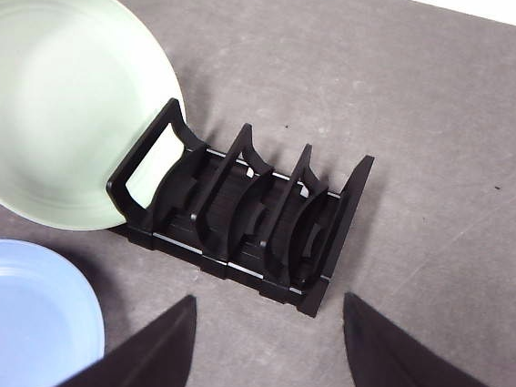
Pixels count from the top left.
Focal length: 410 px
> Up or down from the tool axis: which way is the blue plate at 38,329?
down
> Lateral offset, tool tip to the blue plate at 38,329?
left by 0.177 m
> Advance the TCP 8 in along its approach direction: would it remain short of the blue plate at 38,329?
no
